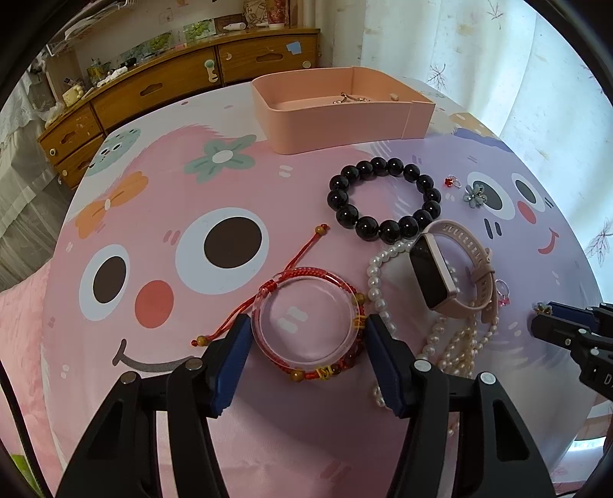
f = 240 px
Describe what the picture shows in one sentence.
Black gripper jaws are at a red cord bracelet on a table with a cartoon-patterned cover, with a black bead bracelet, a watch, strings of pearl-like beads and a peach tray nearby.
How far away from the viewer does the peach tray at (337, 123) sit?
Depth: 0.182 meters.
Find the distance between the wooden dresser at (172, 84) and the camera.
That's 0.528 meters.
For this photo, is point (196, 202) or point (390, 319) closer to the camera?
Pretty sure it's point (390, 319).
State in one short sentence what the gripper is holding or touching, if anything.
The gripper is holding a red cord bracelet with gold-coloured beads.
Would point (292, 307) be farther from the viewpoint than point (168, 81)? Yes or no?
No
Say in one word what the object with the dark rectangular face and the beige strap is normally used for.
Timekeeping
